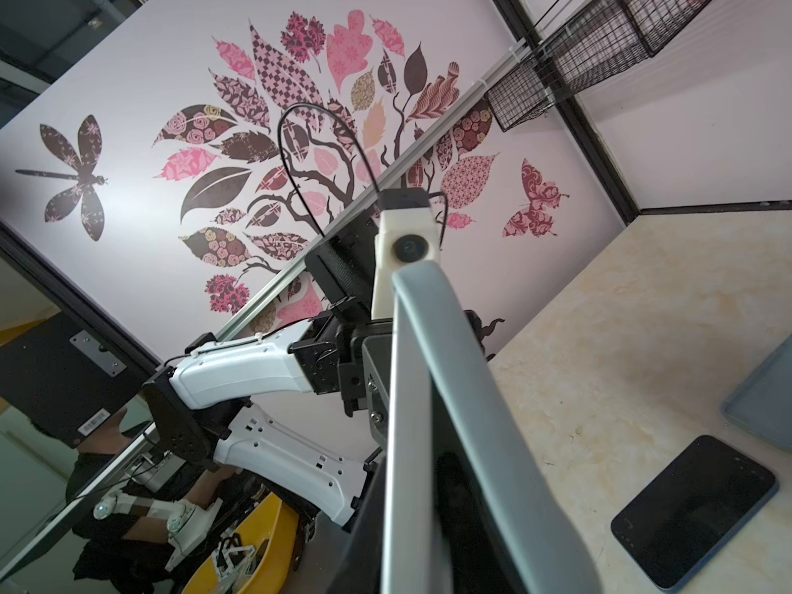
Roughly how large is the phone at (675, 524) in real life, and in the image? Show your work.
Physical size ≈ 14.5 cm
Opposite edges: (637, 563), (744, 455)
Size in pixels = √((744 - 637)² + (563 - 455)²) = 152 px
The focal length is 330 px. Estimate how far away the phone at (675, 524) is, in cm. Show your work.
Depth = focal length × physical size / size in pixels = 330 × 14.5 / 152 = 31.5 cm
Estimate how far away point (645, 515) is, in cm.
34.5
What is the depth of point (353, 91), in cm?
69.4
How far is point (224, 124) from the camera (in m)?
0.66
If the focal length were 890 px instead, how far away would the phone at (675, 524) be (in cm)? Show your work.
Depth = focal length × physical size / size in pixels = 890 × 14.5 / 152 = 84.9 cm
